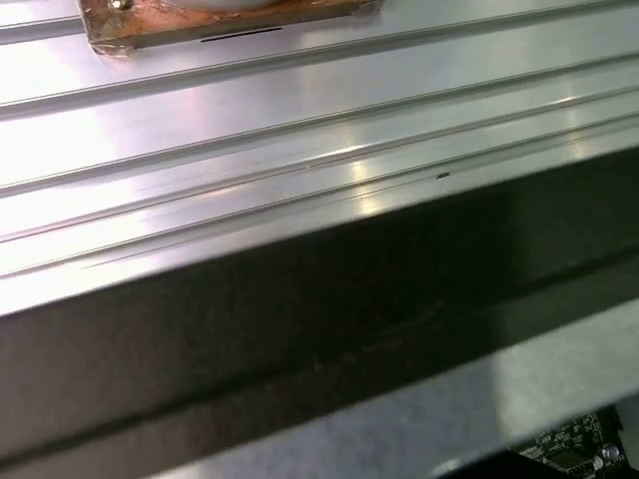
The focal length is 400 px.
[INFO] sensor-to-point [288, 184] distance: 0.209 m
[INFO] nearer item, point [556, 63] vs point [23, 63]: Point [23, 63]
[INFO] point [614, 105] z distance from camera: 0.249 m
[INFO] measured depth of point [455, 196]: 0.220 m
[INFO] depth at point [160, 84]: 0.203 m
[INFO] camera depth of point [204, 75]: 0.208 m
